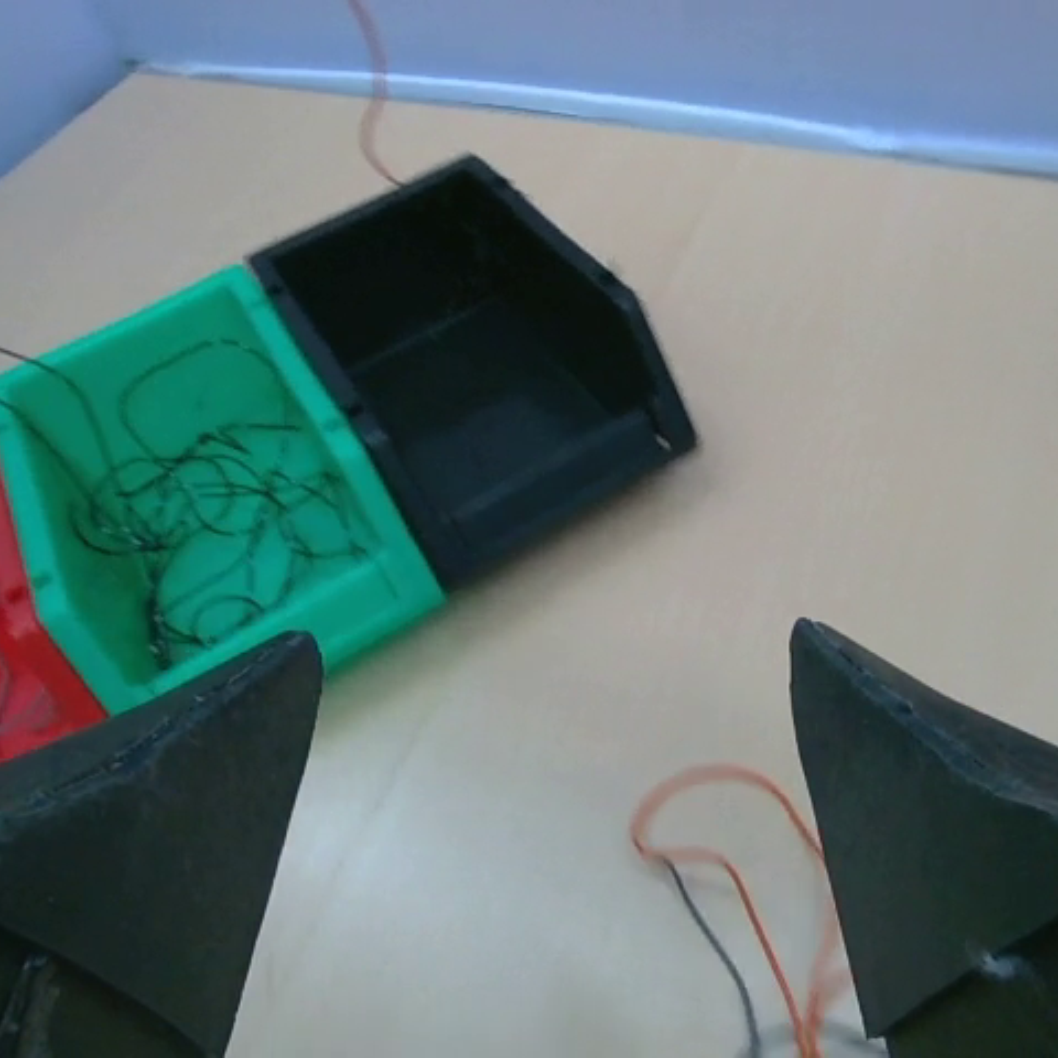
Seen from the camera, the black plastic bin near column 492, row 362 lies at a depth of 44.0 cm.
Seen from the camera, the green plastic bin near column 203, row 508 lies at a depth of 40.5 cm.
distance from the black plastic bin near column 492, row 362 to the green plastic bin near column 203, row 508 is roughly 15.5 cm
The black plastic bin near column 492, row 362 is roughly 11.8 cm across.
